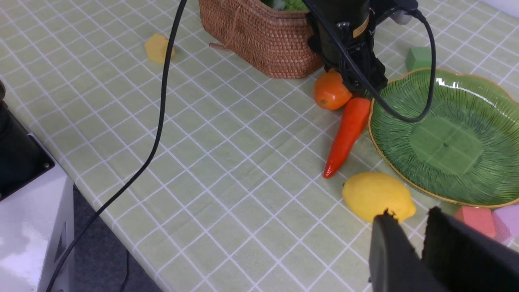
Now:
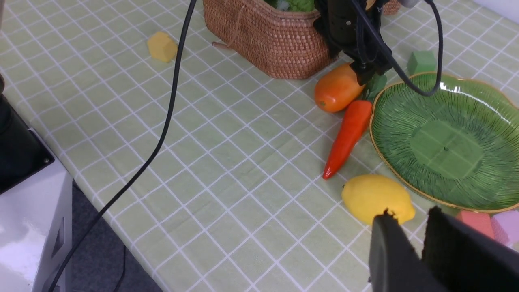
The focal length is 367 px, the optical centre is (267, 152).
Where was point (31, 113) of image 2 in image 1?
[30, 118]
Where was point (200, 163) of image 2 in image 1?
[200, 164]
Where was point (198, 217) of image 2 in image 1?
[199, 219]
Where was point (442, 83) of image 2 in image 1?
[440, 80]
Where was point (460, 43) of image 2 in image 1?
[457, 38]
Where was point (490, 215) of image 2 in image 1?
[491, 210]
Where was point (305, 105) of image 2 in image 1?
[304, 104]
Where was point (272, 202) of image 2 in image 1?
[273, 202]
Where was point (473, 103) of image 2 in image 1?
[472, 98]
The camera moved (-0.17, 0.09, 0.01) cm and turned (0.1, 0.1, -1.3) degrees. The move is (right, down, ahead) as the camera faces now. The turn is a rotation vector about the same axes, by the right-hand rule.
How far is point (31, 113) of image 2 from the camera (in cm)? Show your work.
Same point in image 1: (30, 118)
Lens distortion: small
Corrected for the turn = (30, 118) rotated by (-0.1, -0.1, 1.3) degrees = (30, 113)
Disparity in x = 30 − 31 = -1 px, too small to triangulate
Estimated depth ≈ 60.6 cm
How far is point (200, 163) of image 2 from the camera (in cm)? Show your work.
Same point in image 1: (200, 164)
Lens distortion: small
Corrected for the turn = (200, 164) rotated by (-0.1, -0.1, 1.3) degrees = (199, 163)
Disparity in x = 199 − 200 = -1 px, too small to triangulate
Estimated depth ≈ 55.0 cm
